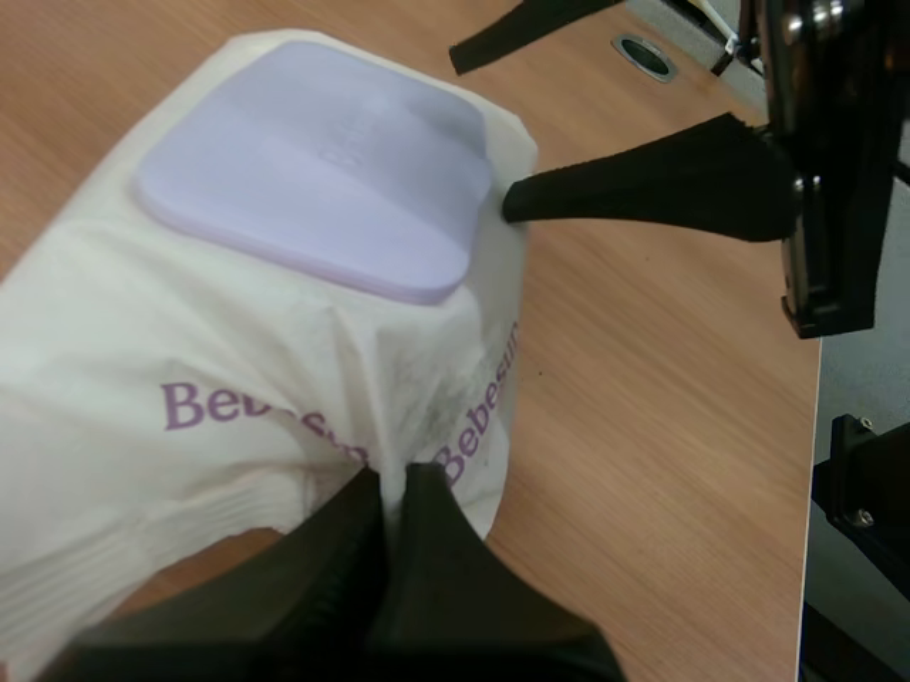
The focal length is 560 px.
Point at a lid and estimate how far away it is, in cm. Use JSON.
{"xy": [327, 164], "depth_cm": 13.5}
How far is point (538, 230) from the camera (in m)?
0.288
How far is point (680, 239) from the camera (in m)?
0.348
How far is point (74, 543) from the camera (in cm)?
11.9
